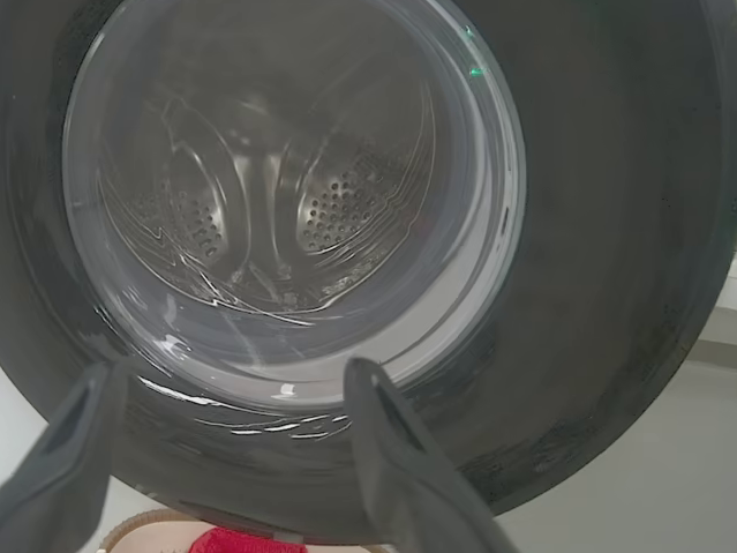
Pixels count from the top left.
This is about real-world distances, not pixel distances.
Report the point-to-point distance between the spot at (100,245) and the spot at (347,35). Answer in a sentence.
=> My estimate is 25.1 cm.
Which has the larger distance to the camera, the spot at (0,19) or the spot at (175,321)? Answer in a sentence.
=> The spot at (175,321) sits farther back.
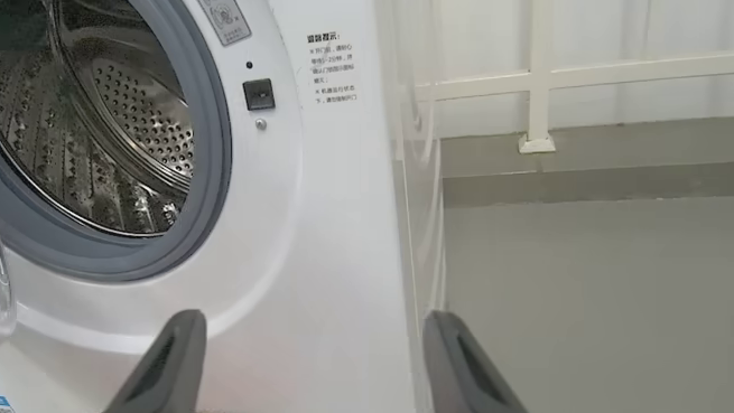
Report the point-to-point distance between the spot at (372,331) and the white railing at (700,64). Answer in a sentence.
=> My estimate is 113.8 cm.
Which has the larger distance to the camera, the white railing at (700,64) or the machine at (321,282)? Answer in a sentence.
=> The white railing sits farther back.
